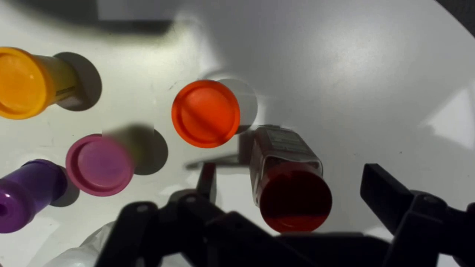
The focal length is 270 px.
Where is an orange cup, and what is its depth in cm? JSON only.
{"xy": [205, 108], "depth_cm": 20.2}
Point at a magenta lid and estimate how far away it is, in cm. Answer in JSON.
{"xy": [99, 163], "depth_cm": 21.5}
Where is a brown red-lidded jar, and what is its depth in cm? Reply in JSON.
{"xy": [291, 189], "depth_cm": 16.2}
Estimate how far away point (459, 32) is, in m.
0.237
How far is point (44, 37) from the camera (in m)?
0.235
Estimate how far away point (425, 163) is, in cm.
27.2
